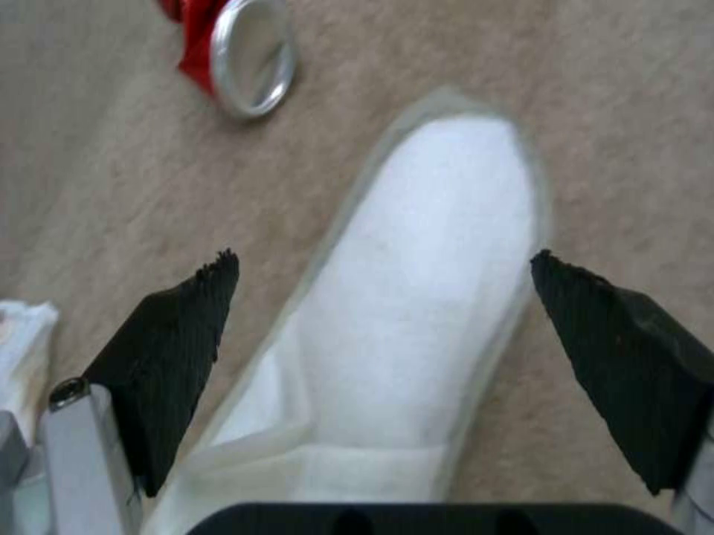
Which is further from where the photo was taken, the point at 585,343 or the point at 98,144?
the point at 98,144

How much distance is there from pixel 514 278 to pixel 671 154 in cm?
9.9

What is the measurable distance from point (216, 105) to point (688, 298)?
0.263 meters

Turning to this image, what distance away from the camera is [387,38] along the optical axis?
0.225 meters

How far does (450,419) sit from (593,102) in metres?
0.147

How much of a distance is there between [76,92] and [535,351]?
1.087 feet

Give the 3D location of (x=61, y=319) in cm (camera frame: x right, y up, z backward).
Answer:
(-17.3, -2.2, -20.8)

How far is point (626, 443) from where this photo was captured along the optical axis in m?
0.082

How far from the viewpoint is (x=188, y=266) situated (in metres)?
0.203

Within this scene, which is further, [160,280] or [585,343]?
[160,280]

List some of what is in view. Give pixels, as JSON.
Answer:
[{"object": "white slipper", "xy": [416, 297]}]

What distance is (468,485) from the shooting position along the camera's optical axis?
0.151 metres

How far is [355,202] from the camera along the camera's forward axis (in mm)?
196

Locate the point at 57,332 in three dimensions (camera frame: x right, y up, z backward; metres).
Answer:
(-0.173, -0.027, -0.206)

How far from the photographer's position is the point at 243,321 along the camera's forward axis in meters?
0.188

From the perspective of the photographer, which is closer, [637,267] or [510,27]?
[637,267]

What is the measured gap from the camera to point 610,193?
175 mm

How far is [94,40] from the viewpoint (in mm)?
281
